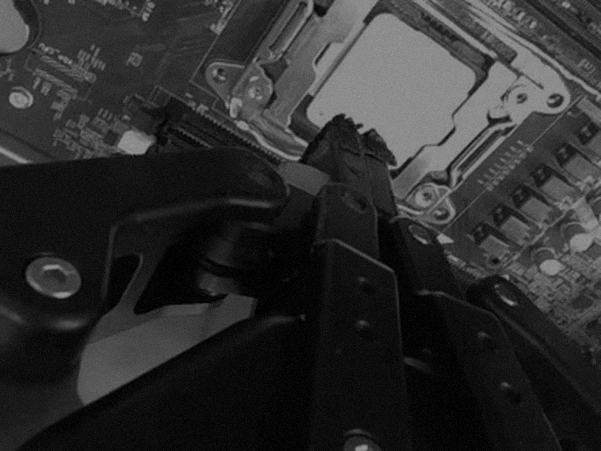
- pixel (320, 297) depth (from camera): 8.6 cm
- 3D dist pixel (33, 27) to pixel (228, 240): 12.6 cm
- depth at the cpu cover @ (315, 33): 18.1 cm
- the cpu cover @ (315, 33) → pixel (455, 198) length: 8.1 cm
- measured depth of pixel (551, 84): 19.3 cm
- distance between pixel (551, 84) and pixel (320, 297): 14.3 cm
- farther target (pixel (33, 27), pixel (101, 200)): pixel (33, 27)
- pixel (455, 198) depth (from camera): 22.2 cm
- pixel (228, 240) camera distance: 10.5 cm
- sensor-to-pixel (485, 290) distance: 11.8 cm
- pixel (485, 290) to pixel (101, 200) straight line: 7.2 cm
